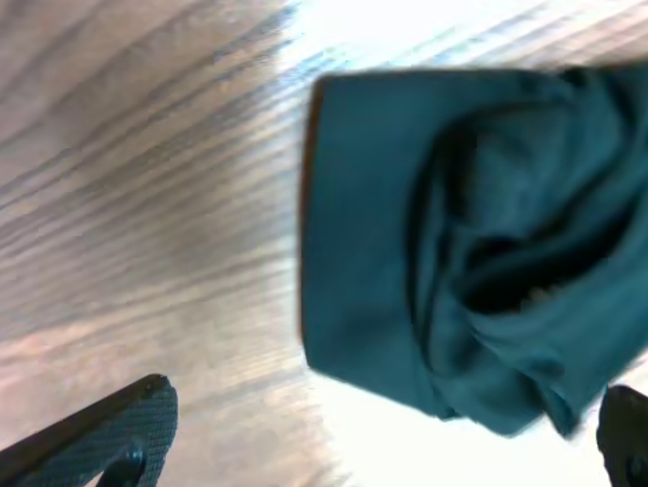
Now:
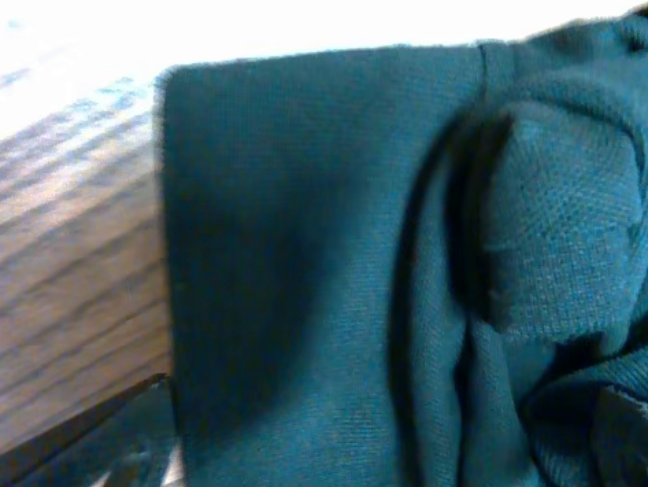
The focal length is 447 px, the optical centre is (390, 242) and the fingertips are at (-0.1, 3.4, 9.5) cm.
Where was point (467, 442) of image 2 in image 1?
[435, 273]
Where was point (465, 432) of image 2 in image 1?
[435, 268]
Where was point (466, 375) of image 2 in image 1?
[445, 243]
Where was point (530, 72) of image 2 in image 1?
[506, 101]
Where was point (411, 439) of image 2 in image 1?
[413, 267]
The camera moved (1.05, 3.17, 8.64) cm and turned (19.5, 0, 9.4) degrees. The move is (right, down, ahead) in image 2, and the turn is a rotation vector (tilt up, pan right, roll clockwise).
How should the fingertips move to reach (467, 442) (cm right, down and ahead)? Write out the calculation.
Match in image 1: (435, 273)
Lens distortion: small, but the point shifts too little to triangulate reliably
Depth ≈ 9.4 cm
Right of the camera = (x − centre x) × depth / focal length = (467 − 390) × 9.4 / 447 = 1.6 cm
Down from the camera = (y − centre y) × depth / focal length = (442 − 242) × 9.4 / 447 = 4.2 cm
From the fingertips = (right, down, depth) − fingertips = (1.6, 4.2, 9.4) − (-0.1, 3.4, 9.5) = (1.7, 0.8, -0.1) cm
Between the fingers? yes
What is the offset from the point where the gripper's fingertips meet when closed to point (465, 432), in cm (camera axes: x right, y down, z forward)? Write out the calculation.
Match in image 1: (435, 268)
Lens distortion: small, but the point shifts too little to triangulate reliably
Depth ≈ 9.5 cm
Right of the camera = (x − centre x) × depth / focal length = (465 − 390) × 9.5 / 447 = 1.6 cm
Down from the camera = (y − centre y) × depth / focal length = (432 − 242) × 9.5 / 447 = 4.0 cm
From the fingertips = (right, down, depth) − fingertips = (1.6, 4.0, 9.5) − (-0.1, 3.4, 9.5) = (1.7, 0.6, 0.0) cm
Between the fingers? yes
